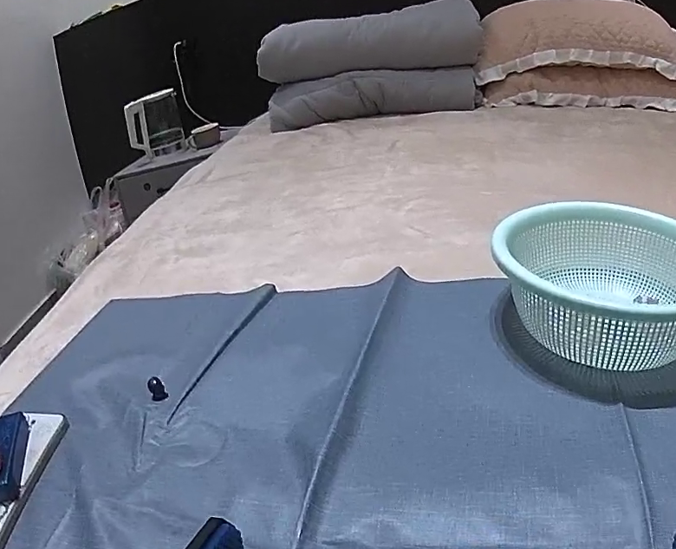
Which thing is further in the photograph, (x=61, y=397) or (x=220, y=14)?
(x=220, y=14)

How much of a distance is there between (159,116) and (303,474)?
173.0 cm

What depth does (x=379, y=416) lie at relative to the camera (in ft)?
1.207

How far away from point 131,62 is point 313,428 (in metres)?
2.060

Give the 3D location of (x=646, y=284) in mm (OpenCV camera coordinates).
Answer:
(299, 1, 462)

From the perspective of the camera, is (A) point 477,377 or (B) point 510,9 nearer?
(A) point 477,377

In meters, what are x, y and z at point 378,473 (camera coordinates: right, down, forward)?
(0.023, 0.125, 0.323)

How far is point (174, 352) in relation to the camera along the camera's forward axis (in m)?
0.511

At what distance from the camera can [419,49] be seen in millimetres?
1410

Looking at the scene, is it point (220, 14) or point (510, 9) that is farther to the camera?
point (220, 14)

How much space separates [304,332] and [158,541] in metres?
0.241

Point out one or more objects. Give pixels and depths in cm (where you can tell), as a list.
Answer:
- mint-green mesh basket (617,290)
- kettle (149,126): 178.4 cm
- white card (8,499): 35.5 cm
- blue cloth (457,486): 30.2 cm

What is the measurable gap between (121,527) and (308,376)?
194mm

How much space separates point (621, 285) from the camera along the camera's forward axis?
47.4 centimetres

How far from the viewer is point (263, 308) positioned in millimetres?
556

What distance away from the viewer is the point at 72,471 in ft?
1.271

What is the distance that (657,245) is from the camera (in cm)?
44.9

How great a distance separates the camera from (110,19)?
6.252 feet
